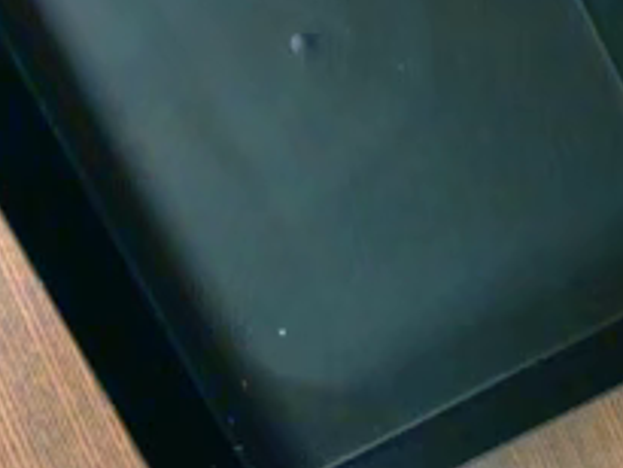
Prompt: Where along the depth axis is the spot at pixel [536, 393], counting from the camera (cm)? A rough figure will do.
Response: The spot at pixel [536, 393] sits about 31 cm away.

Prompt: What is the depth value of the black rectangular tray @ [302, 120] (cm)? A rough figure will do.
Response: Somewhere near 32 cm.

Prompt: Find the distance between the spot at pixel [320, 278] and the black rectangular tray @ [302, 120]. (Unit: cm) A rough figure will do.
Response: roughly 5 cm

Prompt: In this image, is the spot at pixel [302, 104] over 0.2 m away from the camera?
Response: Yes.

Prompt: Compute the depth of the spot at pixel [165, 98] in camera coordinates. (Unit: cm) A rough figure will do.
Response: Its depth is about 33 cm.

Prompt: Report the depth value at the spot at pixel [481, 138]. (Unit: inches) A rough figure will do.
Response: That's 12 in.

